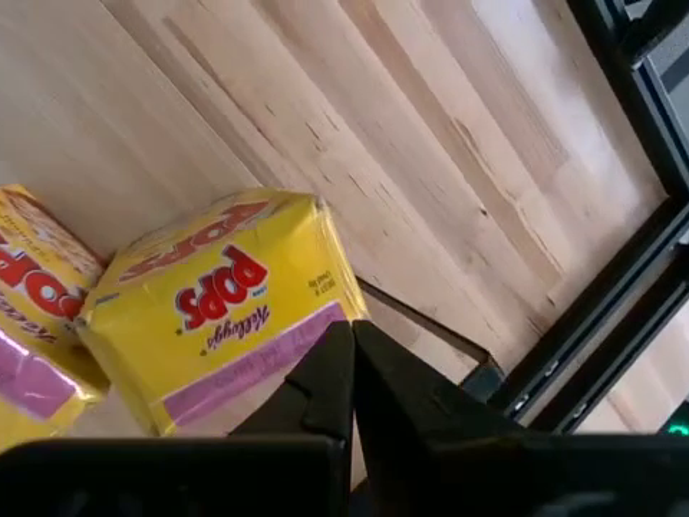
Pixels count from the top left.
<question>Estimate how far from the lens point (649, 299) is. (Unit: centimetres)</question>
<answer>about 43.2 centimetres</answer>
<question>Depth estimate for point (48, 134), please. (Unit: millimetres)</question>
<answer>about 236 millimetres</answer>
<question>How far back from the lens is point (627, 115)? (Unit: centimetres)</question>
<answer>about 39.4 centimetres</answer>
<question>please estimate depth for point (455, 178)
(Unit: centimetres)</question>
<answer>about 34.3 centimetres</answer>
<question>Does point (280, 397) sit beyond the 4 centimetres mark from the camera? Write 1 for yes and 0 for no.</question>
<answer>1</answer>
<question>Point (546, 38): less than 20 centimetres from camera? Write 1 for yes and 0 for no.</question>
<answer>0</answer>
